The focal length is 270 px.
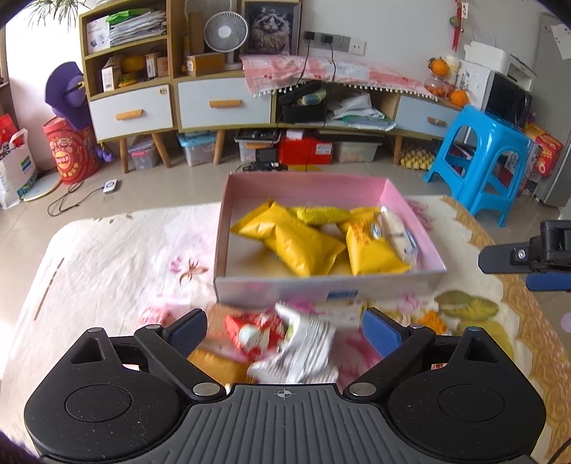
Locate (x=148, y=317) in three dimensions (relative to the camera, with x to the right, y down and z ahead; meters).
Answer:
(-0.132, 0.067, 0.225)

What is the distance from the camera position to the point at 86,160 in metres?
0.989

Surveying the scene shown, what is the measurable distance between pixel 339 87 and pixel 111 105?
3.153ft

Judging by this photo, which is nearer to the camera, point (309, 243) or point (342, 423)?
point (342, 423)

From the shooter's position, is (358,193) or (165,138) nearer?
(358,193)

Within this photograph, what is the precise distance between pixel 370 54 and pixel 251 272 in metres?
1.325

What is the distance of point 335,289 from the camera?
25.6 cm

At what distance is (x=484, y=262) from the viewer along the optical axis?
139mm

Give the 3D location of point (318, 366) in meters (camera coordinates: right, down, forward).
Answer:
(0.026, 0.093, 0.194)

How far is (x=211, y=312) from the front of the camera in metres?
0.244

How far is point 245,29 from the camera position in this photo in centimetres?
78.0

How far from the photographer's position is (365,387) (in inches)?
2.41

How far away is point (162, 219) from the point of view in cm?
36.3

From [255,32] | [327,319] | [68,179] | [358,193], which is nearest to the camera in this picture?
[327,319]

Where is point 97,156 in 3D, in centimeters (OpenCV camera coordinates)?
(-95.8, -46.1, 105.4)

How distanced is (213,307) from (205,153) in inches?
39.71

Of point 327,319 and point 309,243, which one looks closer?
point 327,319

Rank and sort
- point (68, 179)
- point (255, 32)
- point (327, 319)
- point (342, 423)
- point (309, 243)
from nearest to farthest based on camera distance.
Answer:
point (342, 423), point (327, 319), point (309, 243), point (255, 32), point (68, 179)

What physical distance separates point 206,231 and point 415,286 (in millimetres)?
274

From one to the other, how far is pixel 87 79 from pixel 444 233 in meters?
1.278

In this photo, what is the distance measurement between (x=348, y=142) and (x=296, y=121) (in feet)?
0.905

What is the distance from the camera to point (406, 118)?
1026 millimetres

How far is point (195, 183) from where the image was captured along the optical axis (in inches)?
40.17
